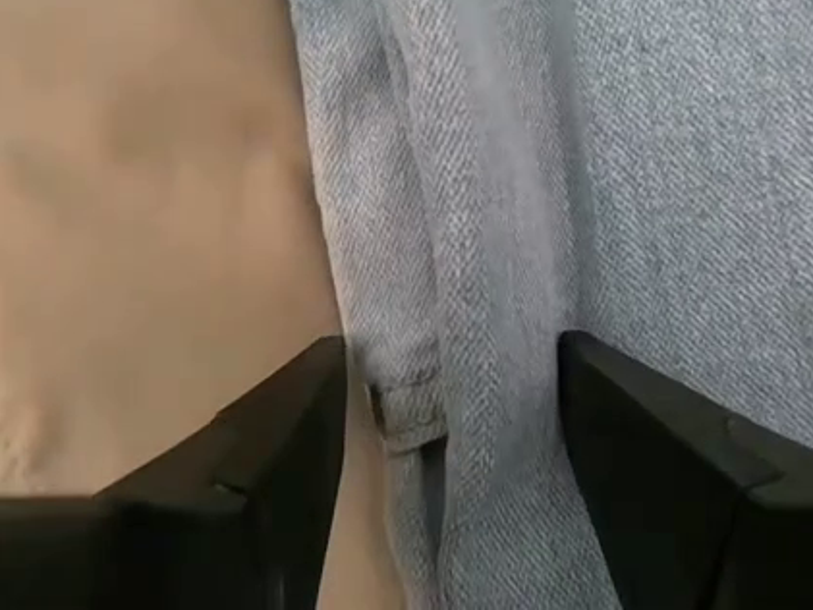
which way to nudge the arm for the denim, left or right right
With depth held fixed, what translation aligns the gripper with the beige garment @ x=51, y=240? I need it in centimeters. left 7.8 cm; up 1.7 cm
how much further forward from the gripper tips to the beige garment
I need it in centimeters. 2.0 cm
